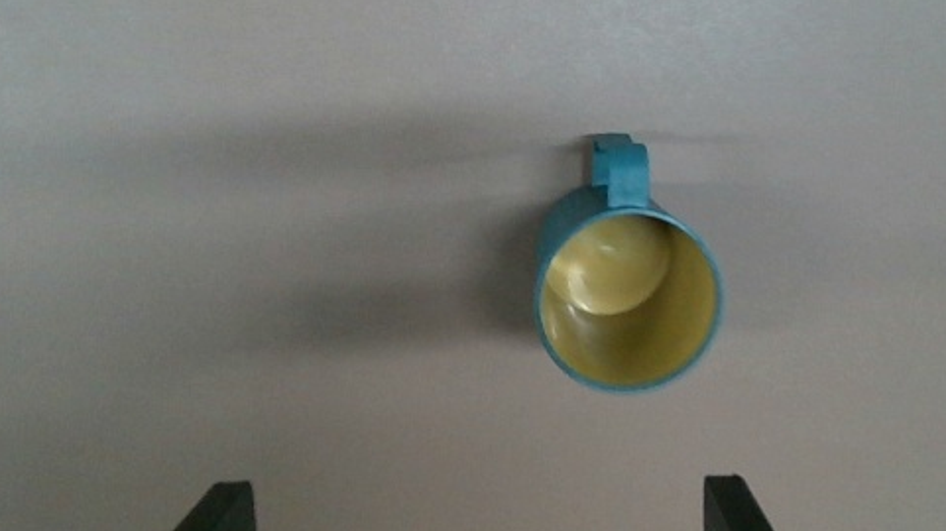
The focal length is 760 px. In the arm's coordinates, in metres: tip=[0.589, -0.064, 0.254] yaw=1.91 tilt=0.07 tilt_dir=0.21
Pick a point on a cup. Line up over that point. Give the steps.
Cup: at (628, 295)
Where the gripper would land: (513, 234)
Error right in the picture ≈ 0.062 m
Error up in the picture ≈ -0.034 m
Picture right, in the arm's axes = (cos(yaw), sin(yaw)) = (cos(1.91), sin(1.91)) = (-0.333, 0.943)
Picture up, in the arm's axes = (-sin(yaw), cos(yaw)) = (-0.943, -0.333)
Move = error right · picture right + error up · picture up = 0.062 · (-0.333, 0.943) + (-0.034) · (-0.943, -0.333) = (0.011, 0.070) m
Target = tip + move = (0.589, -0.064) + (0.011, 0.070) = (0.600, 0.006) m
Length of the move = √(0.011² + 0.070²) = 0.071 m
Already lined up (within 0.02 m)? 0.071 ≥ 0.02, so no
